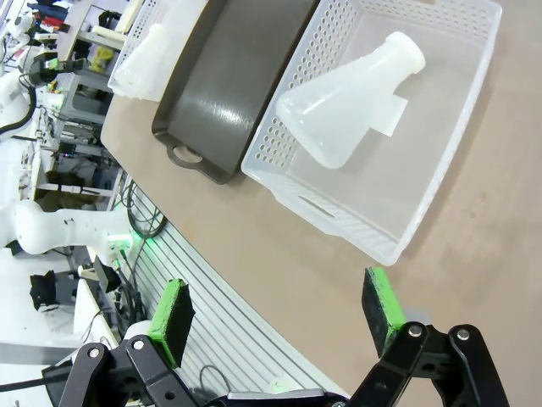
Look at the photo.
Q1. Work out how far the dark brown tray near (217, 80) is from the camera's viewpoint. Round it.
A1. 52 cm

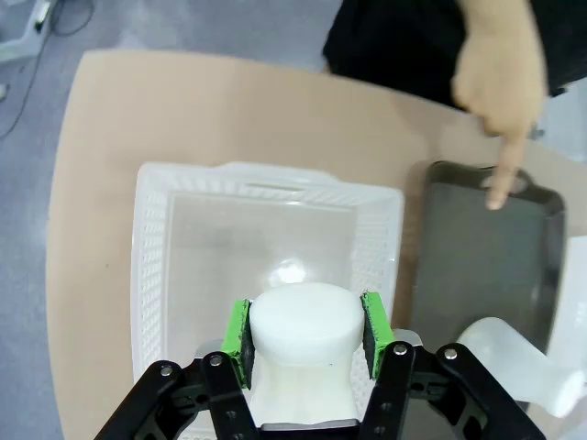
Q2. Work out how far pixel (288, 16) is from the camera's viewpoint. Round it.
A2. 111 cm

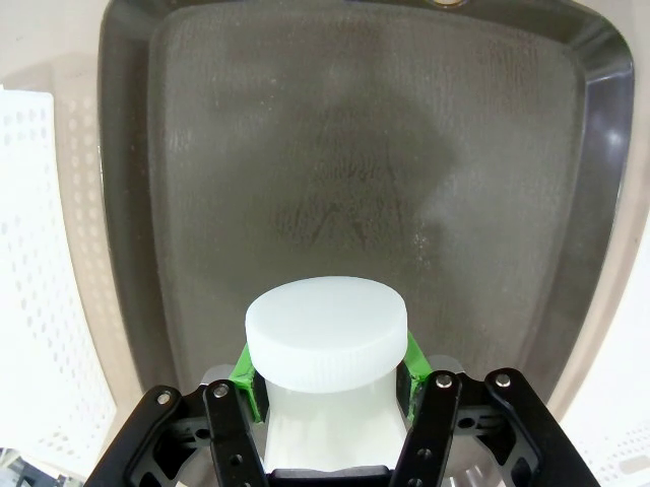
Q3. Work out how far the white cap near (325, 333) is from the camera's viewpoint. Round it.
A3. 12 cm

